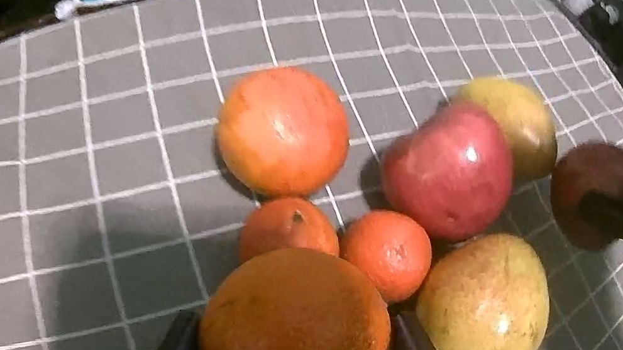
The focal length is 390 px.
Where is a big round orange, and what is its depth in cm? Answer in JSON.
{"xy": [281, 126], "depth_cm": 16.5}
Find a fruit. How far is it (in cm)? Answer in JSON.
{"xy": [295, 333], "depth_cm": 9.2}
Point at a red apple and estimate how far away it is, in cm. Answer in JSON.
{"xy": [448, 175], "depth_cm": 16.6}
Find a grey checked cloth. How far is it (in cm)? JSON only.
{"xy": [53, 203], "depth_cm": 17.1}
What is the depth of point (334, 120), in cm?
17.6
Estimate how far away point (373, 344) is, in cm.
9.6
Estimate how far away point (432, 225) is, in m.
0.181
